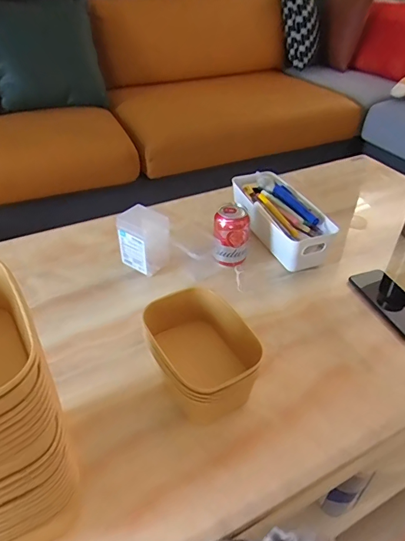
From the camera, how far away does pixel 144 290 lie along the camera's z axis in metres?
0.740

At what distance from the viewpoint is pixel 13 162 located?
134.2 cm

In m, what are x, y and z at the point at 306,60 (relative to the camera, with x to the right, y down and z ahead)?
(0.463, -0.936, 1.839)

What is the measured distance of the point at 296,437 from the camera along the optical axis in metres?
0.521

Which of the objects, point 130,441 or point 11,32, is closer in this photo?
point 130,441

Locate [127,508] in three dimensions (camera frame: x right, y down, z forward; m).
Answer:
(-0.083, 0.265, 0.459)

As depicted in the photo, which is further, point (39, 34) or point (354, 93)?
point (354, 93)

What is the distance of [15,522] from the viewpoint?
1.149 ft

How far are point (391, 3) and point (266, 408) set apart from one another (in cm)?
224.9

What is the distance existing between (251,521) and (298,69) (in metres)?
1.869

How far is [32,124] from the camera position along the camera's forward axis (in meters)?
1.346

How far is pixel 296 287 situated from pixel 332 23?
5.573 ft

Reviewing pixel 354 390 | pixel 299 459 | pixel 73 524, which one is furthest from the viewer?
pixel 354 390

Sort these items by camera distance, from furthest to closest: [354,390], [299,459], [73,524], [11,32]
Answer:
[11,32] → [354,390] → [299,459] → [73,524]

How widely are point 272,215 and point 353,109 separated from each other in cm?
107.1

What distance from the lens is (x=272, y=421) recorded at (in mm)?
537

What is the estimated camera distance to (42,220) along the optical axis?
1462 millimetres

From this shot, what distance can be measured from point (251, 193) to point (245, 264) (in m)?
0.180

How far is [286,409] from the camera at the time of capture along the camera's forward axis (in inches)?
21.68

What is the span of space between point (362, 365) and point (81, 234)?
57.1 cm

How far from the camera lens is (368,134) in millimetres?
1799

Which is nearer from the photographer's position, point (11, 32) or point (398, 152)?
point (11, 32)

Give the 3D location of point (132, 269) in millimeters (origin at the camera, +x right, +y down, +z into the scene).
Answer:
(-129, -2, 765)
